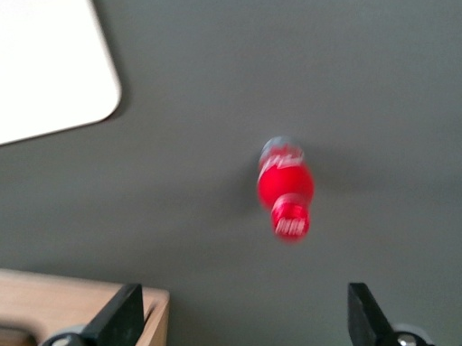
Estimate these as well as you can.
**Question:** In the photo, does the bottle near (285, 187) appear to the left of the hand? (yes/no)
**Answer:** No

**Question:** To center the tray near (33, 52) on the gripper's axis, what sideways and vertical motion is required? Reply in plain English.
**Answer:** Move the gripper 238 millimetres to the left and 151 millimetres up.

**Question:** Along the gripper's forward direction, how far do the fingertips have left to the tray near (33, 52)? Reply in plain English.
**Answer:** I'd say 235 millimetres.

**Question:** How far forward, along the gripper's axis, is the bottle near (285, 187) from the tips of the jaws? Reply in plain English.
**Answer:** 129 millimetres forward.

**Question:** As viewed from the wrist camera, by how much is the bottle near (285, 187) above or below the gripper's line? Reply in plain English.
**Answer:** 23 millimetres up in the wrist view.

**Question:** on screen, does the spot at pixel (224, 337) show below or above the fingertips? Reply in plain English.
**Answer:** In the frame, the spot at pixel (224, 337) is below the fingertips.

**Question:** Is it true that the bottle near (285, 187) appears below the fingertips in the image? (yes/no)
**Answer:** No.

